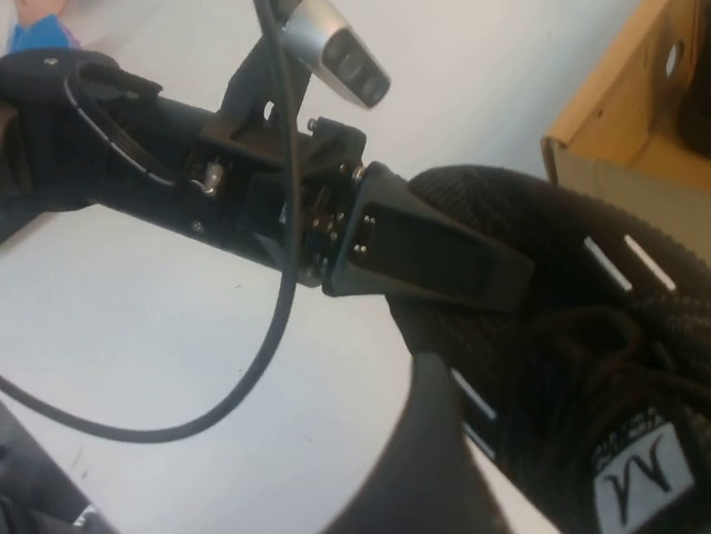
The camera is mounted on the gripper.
Operator: Which one is closer up, the surface at (619, 276) or the surface at (588, 86)?
Robot: surface at (619, 276)
Operator: Range to the surface at (611, 265) (inches)? Number only.
Robot: 9.6
Operator: Determine whether the surface at (218, 290) or the surface at (594, 324) is closer to the camera.
Robot: surface at (594, 324)
Operator: What is the true 3D distance from the surface at (611, 265) to the surface at (588, 86) (inches)? Number only.
Robot: 9.5
Operator: How far into the scene is the surface at (206, 452), counting from the camera (inches)? Number only.
Robot: 21.3
